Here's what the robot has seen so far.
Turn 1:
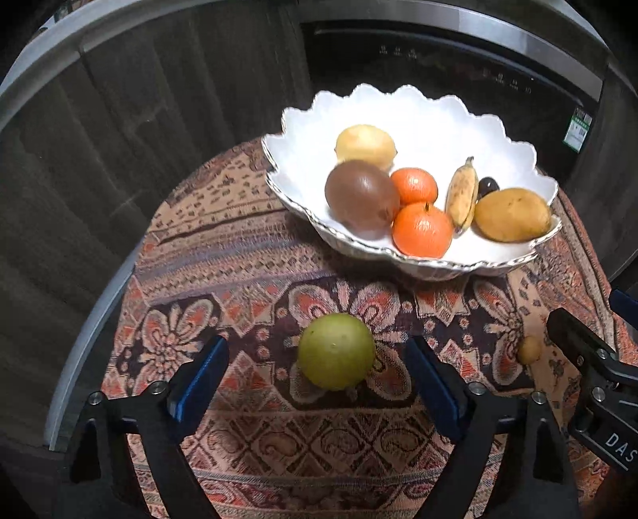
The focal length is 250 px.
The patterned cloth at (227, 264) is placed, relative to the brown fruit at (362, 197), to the left in this shot.
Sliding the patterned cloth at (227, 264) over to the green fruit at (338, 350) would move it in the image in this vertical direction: down.
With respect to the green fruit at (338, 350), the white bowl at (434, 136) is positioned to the right in the frame.
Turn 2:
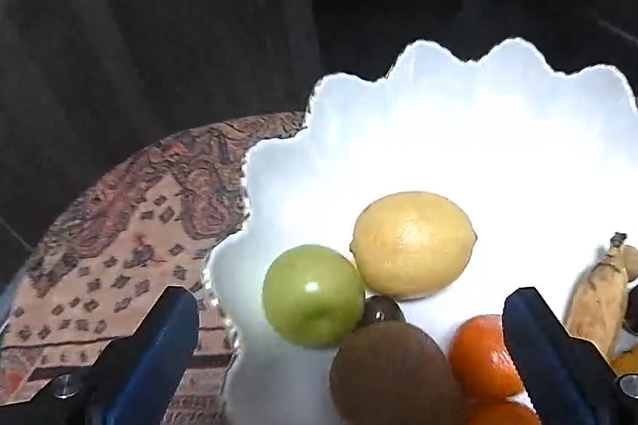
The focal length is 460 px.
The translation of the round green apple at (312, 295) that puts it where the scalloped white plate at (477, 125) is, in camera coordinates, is 9.5 cm to the right, 8.2 cm up and 7.9 cm forward.
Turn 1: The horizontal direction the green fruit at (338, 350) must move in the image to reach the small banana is right.
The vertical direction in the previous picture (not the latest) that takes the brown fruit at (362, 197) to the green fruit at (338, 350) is down.
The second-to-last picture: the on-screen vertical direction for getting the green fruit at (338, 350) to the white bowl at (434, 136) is up
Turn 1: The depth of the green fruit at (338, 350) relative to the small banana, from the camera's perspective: closer.
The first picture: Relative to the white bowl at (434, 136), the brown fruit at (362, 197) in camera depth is closer.
